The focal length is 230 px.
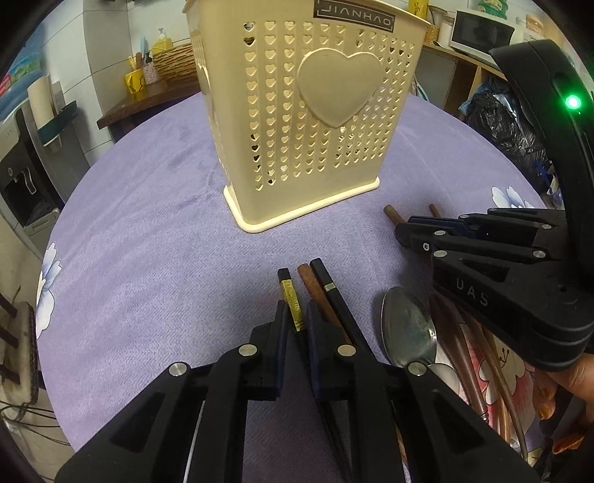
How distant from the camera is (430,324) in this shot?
0.111 m

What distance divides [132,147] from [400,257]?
1.204 ft

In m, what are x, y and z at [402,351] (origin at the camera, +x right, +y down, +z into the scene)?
(0.056, 0.054, 0.104)

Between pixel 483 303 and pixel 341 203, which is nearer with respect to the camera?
pixel 483 303

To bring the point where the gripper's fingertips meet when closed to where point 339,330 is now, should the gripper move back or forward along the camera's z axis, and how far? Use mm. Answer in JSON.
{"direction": "back", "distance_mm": 38}

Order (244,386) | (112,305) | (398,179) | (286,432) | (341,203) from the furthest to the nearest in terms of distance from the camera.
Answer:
(398,179), (341,203), (112,305), (286,432), (244,386)

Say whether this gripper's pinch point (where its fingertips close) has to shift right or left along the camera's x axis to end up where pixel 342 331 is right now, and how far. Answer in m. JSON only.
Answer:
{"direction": "right", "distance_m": 0.019}

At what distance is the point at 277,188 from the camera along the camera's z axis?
0.465 feet

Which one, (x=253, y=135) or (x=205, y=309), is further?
(x=205, y=309)

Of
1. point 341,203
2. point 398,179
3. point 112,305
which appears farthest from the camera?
point 398,179

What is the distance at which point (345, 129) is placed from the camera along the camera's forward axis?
12.6 cm

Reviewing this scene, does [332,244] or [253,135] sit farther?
[332,244]

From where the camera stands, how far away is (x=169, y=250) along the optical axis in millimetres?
149

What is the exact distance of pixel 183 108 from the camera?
32.0cm

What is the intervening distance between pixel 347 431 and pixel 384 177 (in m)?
0.210

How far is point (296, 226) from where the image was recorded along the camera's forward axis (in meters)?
0.165

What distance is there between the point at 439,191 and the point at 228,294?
21.9 cm

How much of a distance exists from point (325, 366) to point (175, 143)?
0.292m

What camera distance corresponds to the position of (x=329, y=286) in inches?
5.21

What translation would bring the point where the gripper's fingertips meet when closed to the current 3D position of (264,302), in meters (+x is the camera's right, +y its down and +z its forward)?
(-0.019, -0.003, 0.001)

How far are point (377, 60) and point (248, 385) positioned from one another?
0.532ft

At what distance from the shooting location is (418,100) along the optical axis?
0.385 m

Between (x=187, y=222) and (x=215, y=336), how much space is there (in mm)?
93

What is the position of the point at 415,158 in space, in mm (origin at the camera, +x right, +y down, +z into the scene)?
(142, -109, 232)

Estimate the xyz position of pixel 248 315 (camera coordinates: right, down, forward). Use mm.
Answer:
(-28, 38, 126)

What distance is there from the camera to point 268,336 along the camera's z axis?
0.289ft

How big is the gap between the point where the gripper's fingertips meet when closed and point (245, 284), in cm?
3.6
